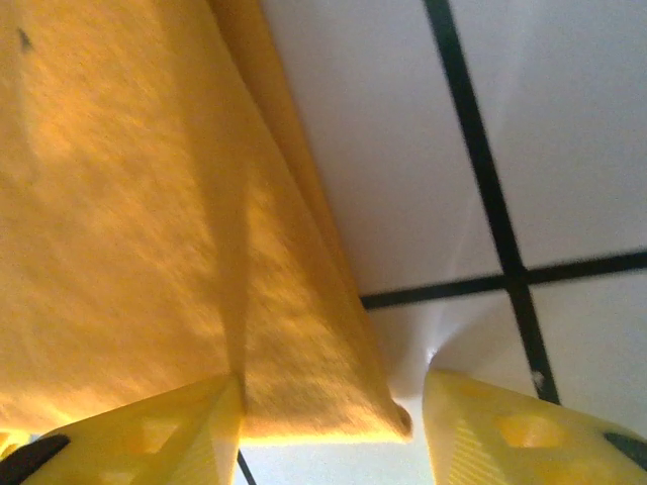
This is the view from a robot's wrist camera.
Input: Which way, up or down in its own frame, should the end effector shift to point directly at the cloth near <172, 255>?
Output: Up.
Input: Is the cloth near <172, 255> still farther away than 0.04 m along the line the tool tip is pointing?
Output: Nope.
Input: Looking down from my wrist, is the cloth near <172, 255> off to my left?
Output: Yep.
